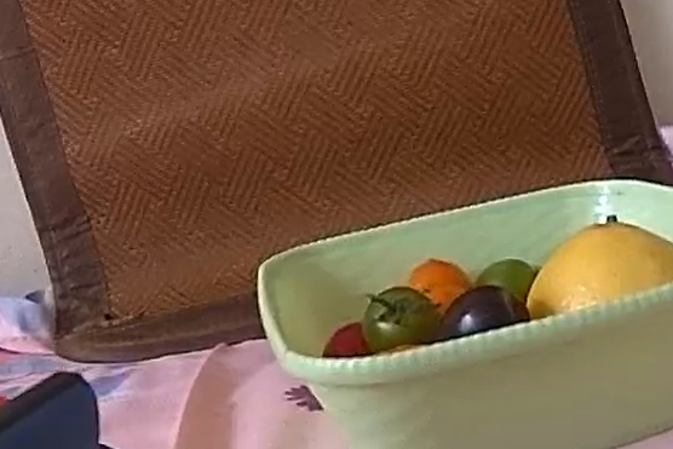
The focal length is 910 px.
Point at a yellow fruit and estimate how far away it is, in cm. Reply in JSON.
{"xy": [609, 259], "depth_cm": 27.7}
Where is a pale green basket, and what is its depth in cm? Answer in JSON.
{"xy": [535, 396], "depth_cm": 24.9}
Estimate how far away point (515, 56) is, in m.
0.540
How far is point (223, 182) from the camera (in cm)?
54.4
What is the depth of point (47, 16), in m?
0.527
